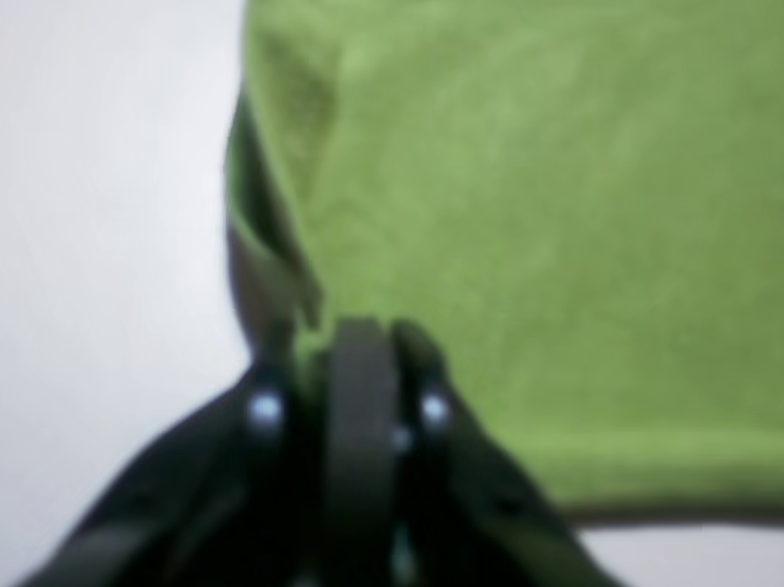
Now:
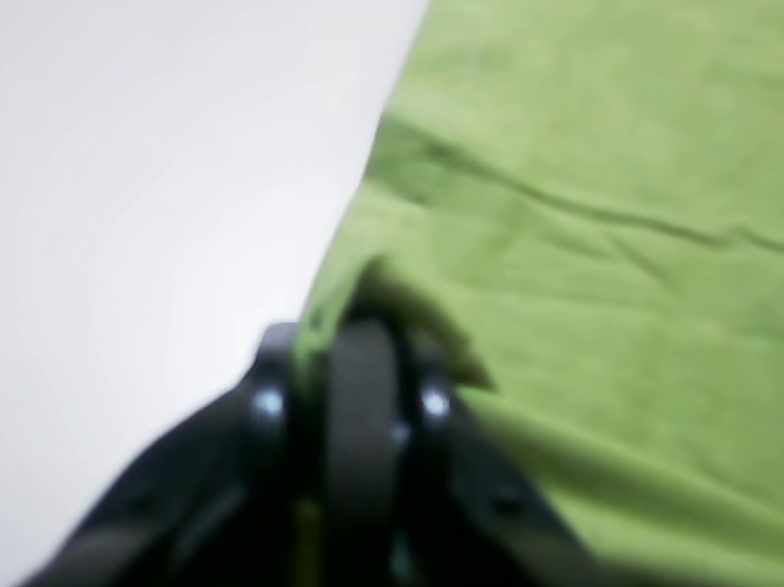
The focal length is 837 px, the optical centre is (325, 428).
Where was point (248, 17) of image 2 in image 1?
out of view
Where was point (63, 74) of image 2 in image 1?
out of view
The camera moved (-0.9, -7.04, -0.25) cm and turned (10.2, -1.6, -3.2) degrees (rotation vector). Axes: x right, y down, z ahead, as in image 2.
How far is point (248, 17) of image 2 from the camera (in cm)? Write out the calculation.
Same point in image 1: out of view, so can't triangulate
Estimated depth: about 21.1 cm
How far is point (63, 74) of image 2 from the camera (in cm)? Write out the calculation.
Same point in image 1: out of view, so can't triangulate
Estimated depth: about 20.0 cm
